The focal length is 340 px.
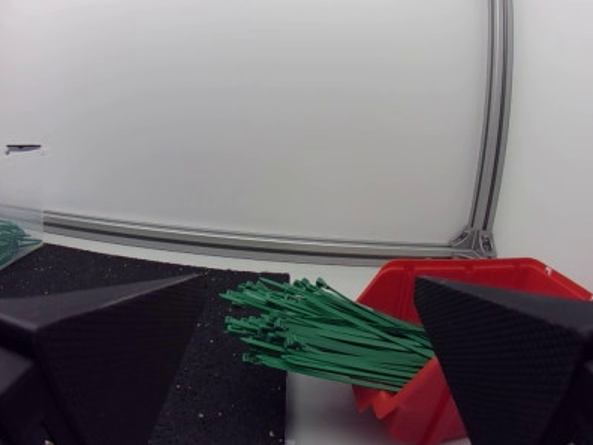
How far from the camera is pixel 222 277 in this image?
0.498m

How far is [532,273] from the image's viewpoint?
31.2 centimetres

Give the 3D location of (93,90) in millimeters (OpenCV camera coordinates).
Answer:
(-416, -256, 564)

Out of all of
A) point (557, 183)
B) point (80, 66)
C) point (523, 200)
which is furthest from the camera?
point (80, 66)

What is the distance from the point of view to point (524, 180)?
49.2 cm

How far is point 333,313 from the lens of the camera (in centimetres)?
28.5

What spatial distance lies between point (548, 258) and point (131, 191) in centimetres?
75.8

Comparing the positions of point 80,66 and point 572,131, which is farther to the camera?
point 80,66

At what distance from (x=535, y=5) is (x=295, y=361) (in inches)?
25.80

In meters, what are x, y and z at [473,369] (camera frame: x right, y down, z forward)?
(0.040, 0.035, 0.066)

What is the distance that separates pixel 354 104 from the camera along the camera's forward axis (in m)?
0.579

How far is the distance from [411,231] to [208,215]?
394mm

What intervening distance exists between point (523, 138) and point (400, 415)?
51.9 cm

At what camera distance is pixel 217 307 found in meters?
0.418

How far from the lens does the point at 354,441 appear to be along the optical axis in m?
0.244

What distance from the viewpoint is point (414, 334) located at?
0.971ft

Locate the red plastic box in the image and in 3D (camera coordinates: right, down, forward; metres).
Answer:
(478, 267), at (0.189, 0.050, 0.319)

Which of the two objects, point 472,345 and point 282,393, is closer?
point 472,345
